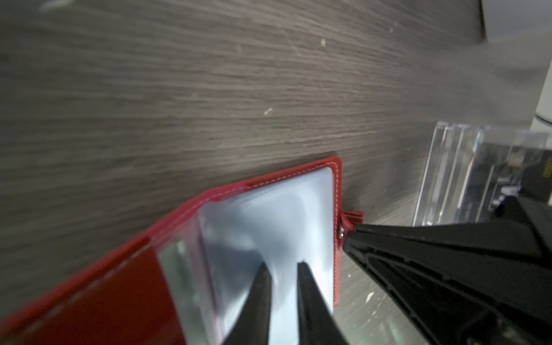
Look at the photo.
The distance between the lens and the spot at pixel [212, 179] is 7.7 cm.
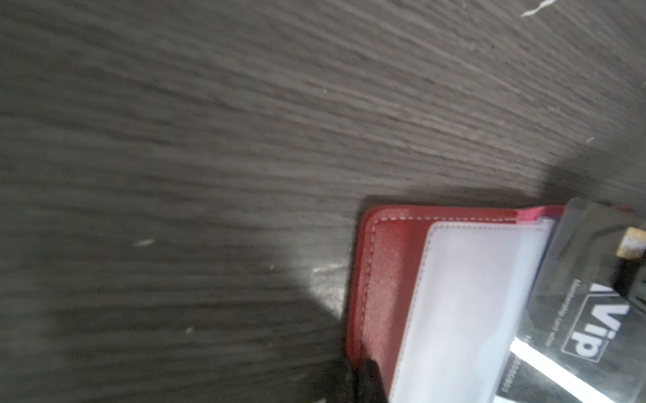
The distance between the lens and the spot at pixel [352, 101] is 7.1 cm.
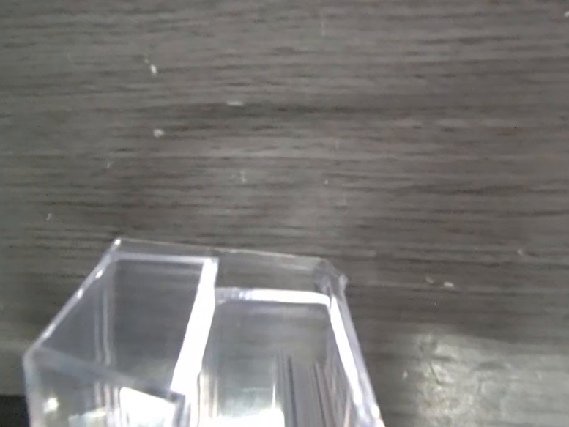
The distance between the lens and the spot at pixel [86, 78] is 13.1 cm.
